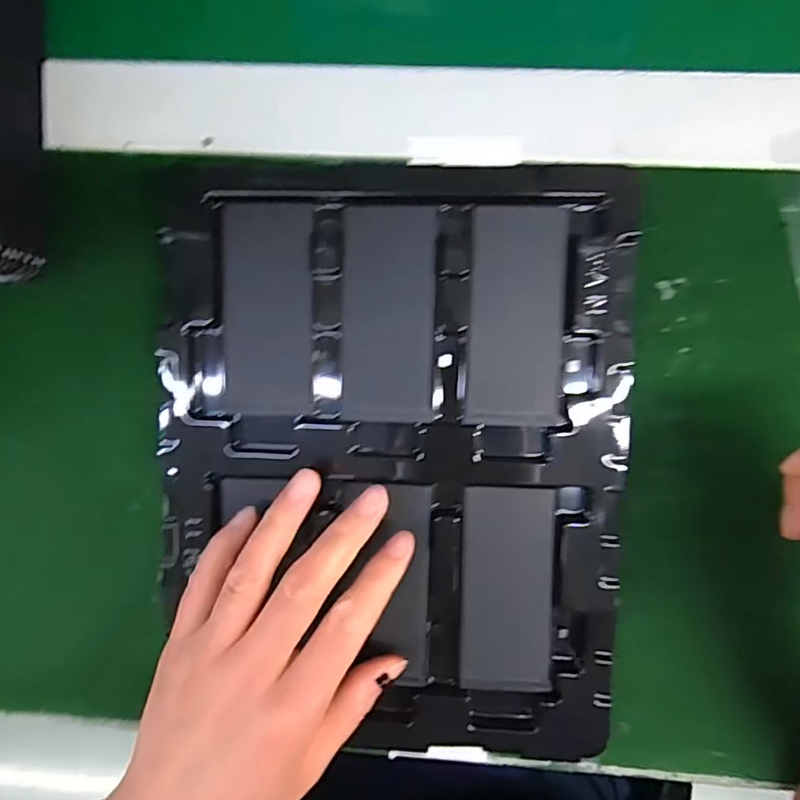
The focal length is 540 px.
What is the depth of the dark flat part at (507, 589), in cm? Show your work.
Edges: (510, 488), (504, 691)
Physical size ≈ 9.7 cm
Size in the image = √((510 − 504)² + (691 − 488)²) = 203 px
Distance = focal length × physical size / size in the image = 540 × 9.7 / 203 = 25.8 cm
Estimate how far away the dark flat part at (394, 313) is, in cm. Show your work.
Edges: (390, 205), (385, 421)
Physical size ≈ 10.0 cm
Size in the image = √((390 − 385)² + (421 − 205)²) = 216 px
Distance = focal length × physical size / size in the image = 540 × 10.0 / 216 = 25.0 cm
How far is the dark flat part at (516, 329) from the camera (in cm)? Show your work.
Edges: (520, 206), (512, 425)
Physical size ≈ 10.1 cm
Size in the image = √((520 − 512)² + (425 − 206)²) = 219 px
Distance = focal length × physical size / size in the image = 540 × 10.1 / 219 = 24.9 cm
